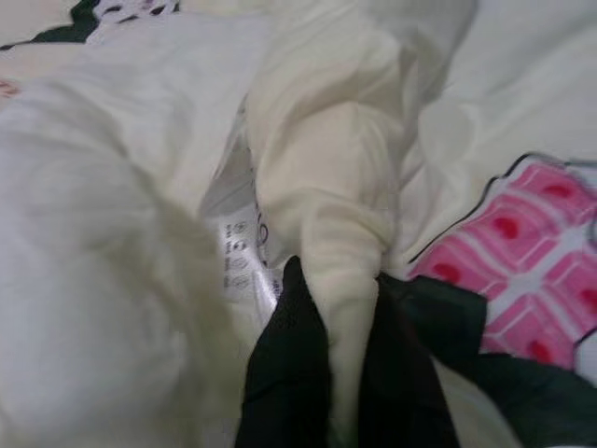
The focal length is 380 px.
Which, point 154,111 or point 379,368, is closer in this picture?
point 379,368

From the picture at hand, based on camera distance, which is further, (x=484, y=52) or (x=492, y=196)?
(x=484, y=52)

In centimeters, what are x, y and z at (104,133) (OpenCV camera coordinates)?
(-10.2, -4.8, 19.7)

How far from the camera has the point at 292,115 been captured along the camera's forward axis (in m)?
0.103

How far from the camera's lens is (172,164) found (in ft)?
0.582

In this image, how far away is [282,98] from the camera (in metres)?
0.110

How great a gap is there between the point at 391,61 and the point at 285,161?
5.6cm

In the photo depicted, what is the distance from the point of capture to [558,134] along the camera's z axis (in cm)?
16.3

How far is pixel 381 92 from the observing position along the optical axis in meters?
0.120

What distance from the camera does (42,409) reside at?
89 millimetres

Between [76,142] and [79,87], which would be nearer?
[76,142]

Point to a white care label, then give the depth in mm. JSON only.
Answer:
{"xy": [238, 257], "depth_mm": 128}

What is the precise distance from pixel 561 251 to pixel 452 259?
3.5cm

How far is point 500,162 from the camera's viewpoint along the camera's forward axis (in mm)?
148

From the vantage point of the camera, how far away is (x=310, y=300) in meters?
0.067

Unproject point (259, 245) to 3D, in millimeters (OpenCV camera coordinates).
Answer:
(-13, 7, 125)

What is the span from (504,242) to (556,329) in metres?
0.032
